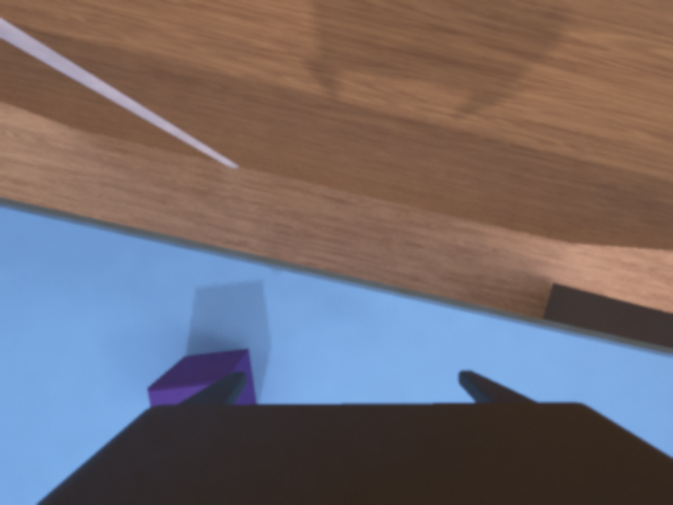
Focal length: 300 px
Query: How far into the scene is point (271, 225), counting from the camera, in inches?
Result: 41.1
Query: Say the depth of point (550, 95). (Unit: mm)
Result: 216
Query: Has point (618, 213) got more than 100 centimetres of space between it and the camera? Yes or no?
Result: No
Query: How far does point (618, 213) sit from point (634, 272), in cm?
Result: 81.9
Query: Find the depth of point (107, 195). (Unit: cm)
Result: 103.5
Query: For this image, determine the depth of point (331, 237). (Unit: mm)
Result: 1049
